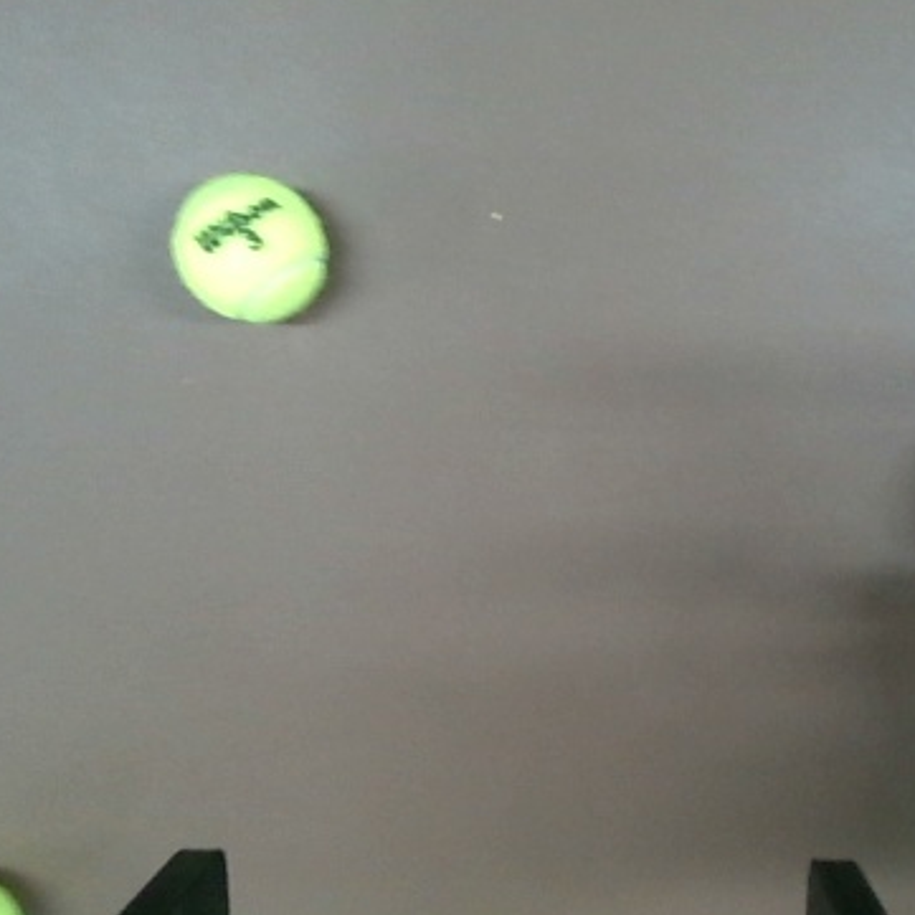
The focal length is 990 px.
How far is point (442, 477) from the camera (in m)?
0.550
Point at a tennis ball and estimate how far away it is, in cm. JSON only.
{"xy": [249, 239], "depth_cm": 44.5}
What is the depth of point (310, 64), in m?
0.485
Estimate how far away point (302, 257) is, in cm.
46.1
